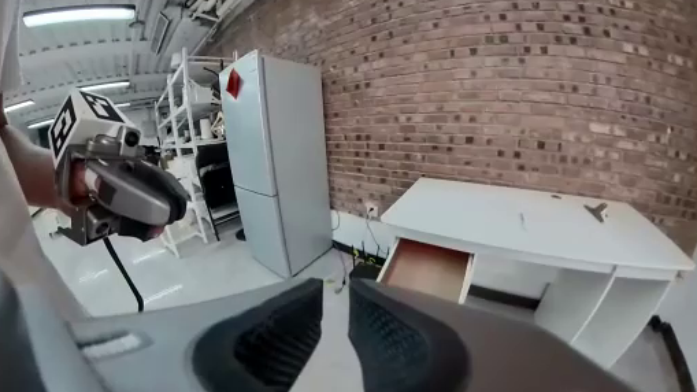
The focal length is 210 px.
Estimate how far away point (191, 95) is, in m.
1.915
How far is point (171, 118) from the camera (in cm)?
247.9
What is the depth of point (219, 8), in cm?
189.8
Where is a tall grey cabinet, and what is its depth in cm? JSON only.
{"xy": [277, 156], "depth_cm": 123.1}
